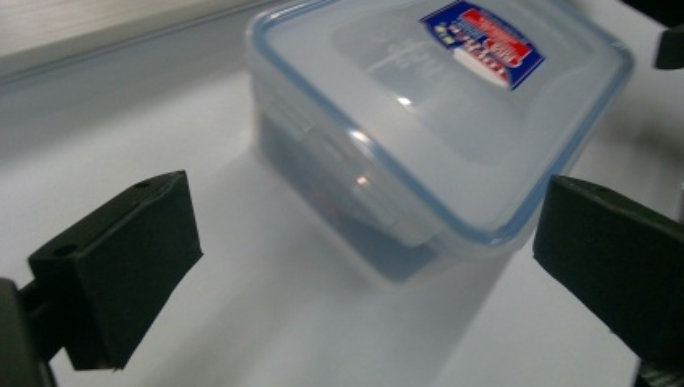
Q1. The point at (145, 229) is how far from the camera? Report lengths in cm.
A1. Around 7.2 cm.

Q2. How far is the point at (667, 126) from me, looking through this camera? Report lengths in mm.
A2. Close to 304 mm.

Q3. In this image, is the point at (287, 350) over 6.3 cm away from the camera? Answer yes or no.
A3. yes

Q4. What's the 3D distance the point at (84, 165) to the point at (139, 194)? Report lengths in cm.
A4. My estimate is 10.8 cm.

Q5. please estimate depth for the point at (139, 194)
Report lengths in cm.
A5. Approximately 7.6 cm.

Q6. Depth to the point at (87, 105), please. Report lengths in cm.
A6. Its depth is about 17.1 cm.

